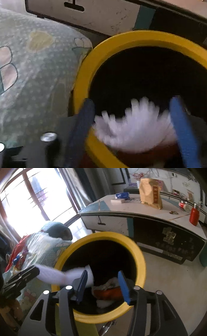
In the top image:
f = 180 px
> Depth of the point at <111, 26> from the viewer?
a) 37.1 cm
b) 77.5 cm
b
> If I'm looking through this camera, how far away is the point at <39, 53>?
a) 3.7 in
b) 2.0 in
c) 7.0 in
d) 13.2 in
c
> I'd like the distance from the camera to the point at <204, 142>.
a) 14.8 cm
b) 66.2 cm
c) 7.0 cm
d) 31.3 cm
c
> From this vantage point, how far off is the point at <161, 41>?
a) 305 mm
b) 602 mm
a
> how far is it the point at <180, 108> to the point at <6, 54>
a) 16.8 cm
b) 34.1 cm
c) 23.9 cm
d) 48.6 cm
a
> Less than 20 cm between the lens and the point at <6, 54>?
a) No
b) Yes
b
